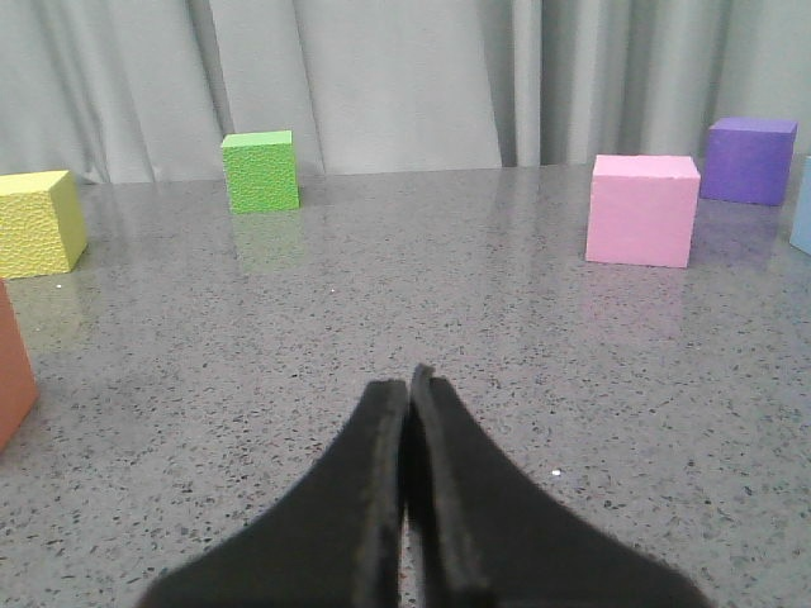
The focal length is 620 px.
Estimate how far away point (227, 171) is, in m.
0.541
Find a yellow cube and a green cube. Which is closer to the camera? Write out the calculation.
Yellow cube: pixel (38, 224), depth ≈ 42.4 cm
Green cube: pixel (262, 171), depth ≈ 54.7 cm
Compare the depths: 42.4 < 54.7
Closer: yellow cube
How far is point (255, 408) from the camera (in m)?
0.277
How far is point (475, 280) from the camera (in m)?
0.398
